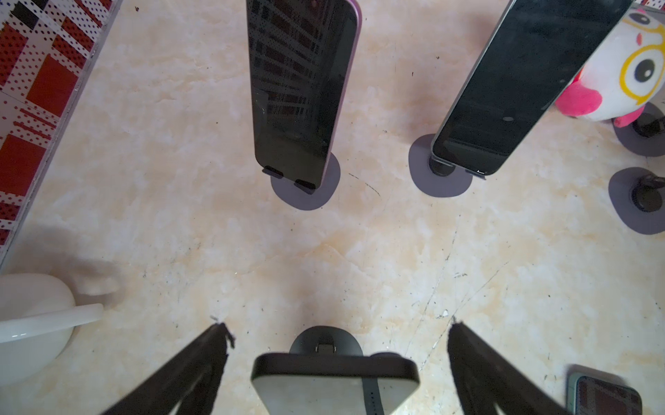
If the plush toy switched sides relative to the gripper, would it end up on the camera's left? Format: JSON
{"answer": "yes"}
If you cut out the plush toy and the phone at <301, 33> and pasted them in a row reversing their left-to-right order, which would be leftmost, the plush toy or the phone? Format: JSON
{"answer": "the plush toy"}
If the phone were perfectly sharp in this shot, would any blur on the plush toy come from it being behind the focus or in front of the focus? Format: JSON
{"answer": "behind the focus"}
If the stand at <442, 180> swapped spots with whatever lies at the centre of the frame, would the stand at <442, 180> head left or right? Format: JSON
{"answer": "left"}
To tow the stand at <442, 180> closer to the centre of the photo, which side of it should the rope be tied to, right or left? Format: JSON
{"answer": "left"}
